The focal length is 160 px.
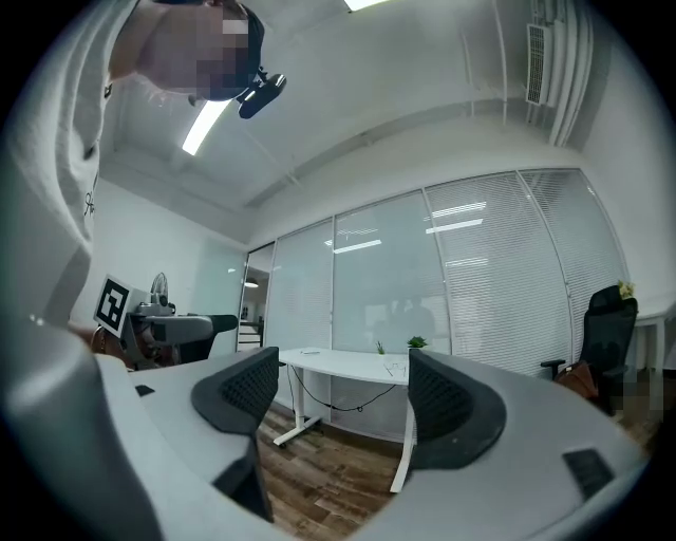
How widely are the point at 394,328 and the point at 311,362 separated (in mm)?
731

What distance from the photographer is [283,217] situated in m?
2.537

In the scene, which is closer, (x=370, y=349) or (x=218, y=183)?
(x=370, y=349)

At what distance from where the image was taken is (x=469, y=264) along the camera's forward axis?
1.078 m

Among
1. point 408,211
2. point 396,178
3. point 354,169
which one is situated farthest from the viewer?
point 354,169

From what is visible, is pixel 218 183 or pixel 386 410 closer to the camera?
pixel 386 410

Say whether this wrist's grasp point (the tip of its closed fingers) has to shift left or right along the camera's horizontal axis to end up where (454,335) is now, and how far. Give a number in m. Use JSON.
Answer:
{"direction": "right", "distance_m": 0.876}

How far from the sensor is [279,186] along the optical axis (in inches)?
110.89

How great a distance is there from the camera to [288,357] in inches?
42.00

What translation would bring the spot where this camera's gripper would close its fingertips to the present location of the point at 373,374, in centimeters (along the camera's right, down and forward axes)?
(18.5, 48.5, 64.6)

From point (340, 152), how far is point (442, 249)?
214.1 centimetres

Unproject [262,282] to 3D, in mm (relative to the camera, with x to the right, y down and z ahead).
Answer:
(-1273, 161, 2478)

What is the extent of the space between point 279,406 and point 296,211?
2716mm

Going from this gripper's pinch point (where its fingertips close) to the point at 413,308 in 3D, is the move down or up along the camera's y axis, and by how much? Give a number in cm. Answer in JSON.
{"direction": "down", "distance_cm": 23.8}

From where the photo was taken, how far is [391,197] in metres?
1.596

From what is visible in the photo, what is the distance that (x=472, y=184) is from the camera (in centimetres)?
117.3

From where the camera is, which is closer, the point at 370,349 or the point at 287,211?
the point at 370,349

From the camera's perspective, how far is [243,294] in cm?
269.5

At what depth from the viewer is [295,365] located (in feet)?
3.033

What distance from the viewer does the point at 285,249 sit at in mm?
2271

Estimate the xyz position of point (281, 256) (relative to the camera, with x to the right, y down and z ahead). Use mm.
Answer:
(-865, -248, 2283)

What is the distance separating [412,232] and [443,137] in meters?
1.445

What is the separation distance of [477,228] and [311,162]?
100.05 inches

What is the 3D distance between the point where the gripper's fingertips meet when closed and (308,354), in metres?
1.294

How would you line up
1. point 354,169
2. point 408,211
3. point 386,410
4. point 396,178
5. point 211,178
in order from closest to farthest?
point 386,410
point 408,211
point 396,178
point 354,169
point 211,178

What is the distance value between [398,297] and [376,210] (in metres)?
0.962

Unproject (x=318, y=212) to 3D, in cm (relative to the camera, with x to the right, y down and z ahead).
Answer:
(-29.3, -82.9, 211.2)
